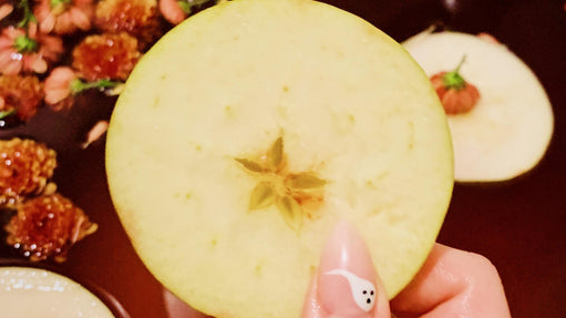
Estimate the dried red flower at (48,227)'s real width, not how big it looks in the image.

Looks like 0.030 m.

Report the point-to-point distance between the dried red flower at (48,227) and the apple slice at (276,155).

Best guess: 0.129 m.

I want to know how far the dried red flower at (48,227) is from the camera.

Roughly 0.286 m from the viewpoint.

